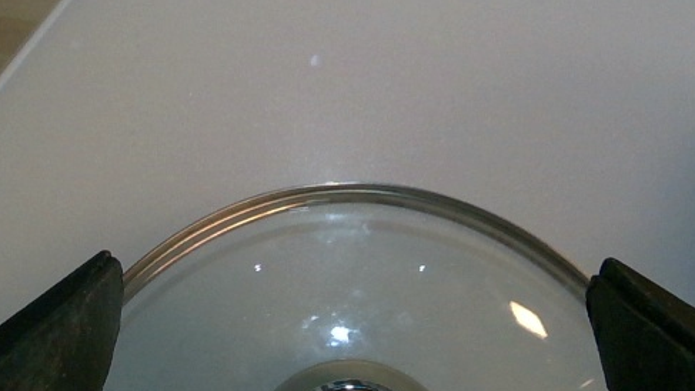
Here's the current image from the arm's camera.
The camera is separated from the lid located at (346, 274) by 24.3 cm.
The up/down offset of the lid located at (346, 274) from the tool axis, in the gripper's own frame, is 9.6 cm down.
